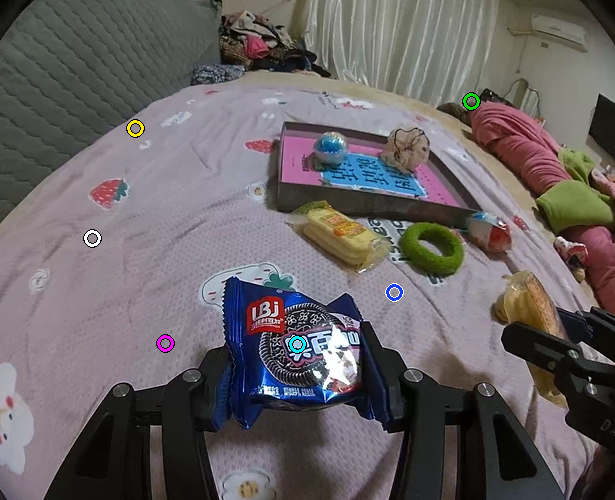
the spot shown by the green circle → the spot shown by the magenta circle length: 362.5 cm
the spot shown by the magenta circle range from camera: 14.8 cm
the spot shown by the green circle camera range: 227.9 cm
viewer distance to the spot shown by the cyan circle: 9.6 cm
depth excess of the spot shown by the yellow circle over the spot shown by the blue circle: 19.6 cm
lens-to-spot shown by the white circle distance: 19.7 cm
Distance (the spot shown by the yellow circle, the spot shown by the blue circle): 58.1 cm
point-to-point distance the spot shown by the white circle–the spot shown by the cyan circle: 25.3 cm
